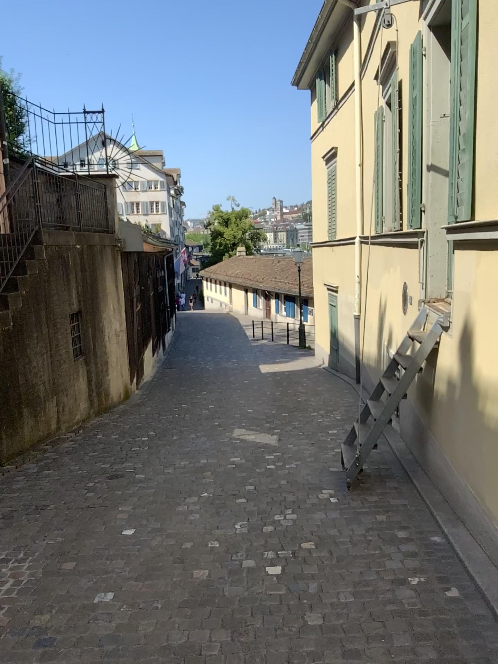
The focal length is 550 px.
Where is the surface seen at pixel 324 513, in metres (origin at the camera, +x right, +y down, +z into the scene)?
(0.53, 1.32, 3.97)

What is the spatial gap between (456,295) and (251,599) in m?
2.31

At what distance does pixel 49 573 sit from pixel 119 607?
698mm

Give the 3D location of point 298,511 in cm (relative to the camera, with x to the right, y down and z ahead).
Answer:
(35, 132, 405)

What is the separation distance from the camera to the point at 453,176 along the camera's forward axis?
11.6 feet

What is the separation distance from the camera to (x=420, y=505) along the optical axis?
398 cm

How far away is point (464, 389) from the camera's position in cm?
352

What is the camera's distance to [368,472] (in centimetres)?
480

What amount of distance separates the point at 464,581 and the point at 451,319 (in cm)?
167

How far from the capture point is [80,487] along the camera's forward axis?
16.3ft

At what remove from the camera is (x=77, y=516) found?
4.25 m

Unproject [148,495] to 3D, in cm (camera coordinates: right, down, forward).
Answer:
(-85, 137, 460)

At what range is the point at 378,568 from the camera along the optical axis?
3084 mm

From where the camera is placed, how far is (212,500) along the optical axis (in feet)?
14.4

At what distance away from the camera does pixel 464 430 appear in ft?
11.6

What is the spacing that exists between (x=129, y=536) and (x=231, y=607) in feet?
4.02
